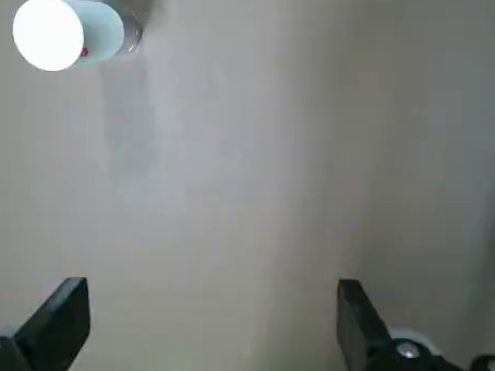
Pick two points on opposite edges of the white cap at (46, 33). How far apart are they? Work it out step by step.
Actual size ≈ 5.9 cm
Edge pixels: (13, 33), (83, 33)
Size in the image = 83 − 13 = 70 px
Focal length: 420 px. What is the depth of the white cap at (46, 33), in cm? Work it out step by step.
Distance = focal length × actual size / size in the image = 420 × 5.9 / 70 = 35.4 cm
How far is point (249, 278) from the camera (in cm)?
60.5
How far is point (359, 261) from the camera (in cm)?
59.1
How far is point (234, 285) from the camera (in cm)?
60.9
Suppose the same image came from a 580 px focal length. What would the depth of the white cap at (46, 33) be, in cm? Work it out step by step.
Distance = focal length × actual size / size in the image = 580 × 5.9 / 70 = 48.9 cm
